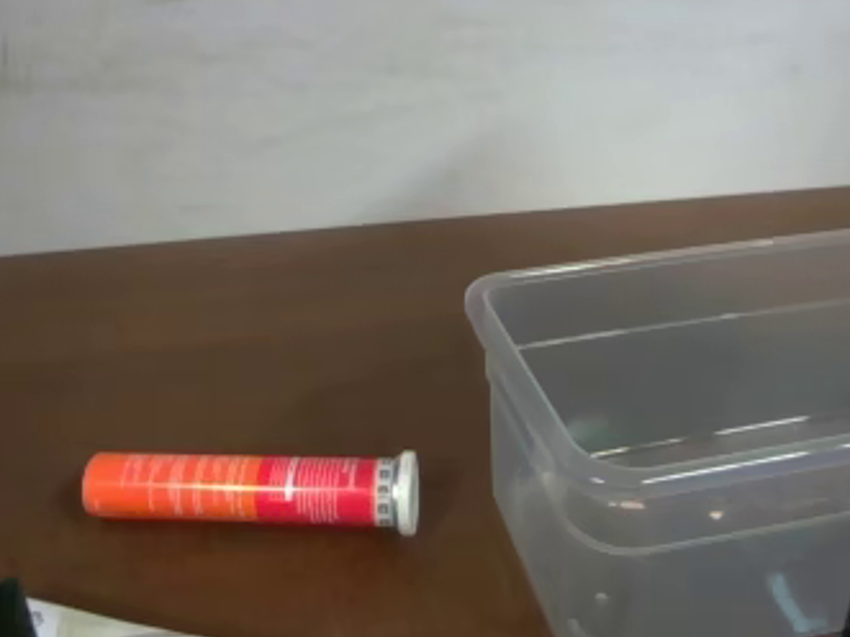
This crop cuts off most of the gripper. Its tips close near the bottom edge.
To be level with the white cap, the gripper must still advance 20.1 cm.
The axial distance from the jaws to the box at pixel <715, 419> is 26.5 cm.
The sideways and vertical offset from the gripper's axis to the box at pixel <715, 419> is 12.7 cm right and 14.3 cm down.
